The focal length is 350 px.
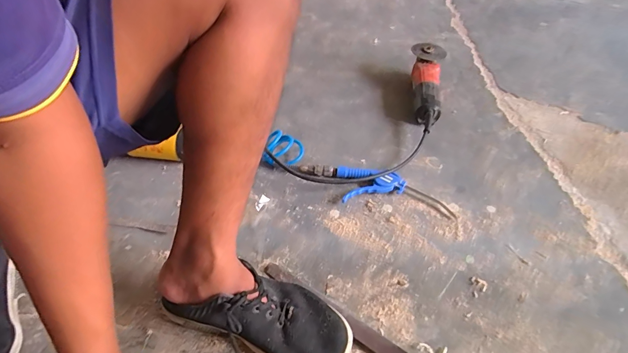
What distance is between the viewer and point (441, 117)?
2.862ft

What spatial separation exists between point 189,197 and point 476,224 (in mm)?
488

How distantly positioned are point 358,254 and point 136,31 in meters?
0.441

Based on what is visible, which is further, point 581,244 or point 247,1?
point 581,244

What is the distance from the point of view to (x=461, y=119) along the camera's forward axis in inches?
33.92

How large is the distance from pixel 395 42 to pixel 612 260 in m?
0.862

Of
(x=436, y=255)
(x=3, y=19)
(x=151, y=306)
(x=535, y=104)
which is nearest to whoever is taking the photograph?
(x=3, y=19)

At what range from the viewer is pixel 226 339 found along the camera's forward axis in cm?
48.1

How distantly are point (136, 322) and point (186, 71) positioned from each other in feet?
1.195

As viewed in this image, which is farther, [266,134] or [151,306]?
[151,306]

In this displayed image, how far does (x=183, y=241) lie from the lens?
43.6 cm

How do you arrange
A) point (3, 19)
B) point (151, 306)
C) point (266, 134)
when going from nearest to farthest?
point (3, 19) → point (266, 134) → point (151, 306)

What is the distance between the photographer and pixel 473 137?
32.15 inches

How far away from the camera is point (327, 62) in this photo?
105.4 cm

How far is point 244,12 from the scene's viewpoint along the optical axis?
311 millimetres

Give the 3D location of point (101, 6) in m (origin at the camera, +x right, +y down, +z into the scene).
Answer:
(-0.175, -0.140, 0.290)

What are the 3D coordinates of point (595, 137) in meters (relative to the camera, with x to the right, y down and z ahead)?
(0.657, -0.090, 0.822)

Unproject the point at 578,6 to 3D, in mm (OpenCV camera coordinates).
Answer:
(1129, -725, 1504)

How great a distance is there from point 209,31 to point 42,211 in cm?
19.6

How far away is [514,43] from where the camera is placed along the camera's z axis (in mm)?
1169

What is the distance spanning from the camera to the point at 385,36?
1256 mm

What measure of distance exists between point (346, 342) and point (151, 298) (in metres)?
0.293

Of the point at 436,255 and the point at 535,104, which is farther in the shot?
the point at 535,104
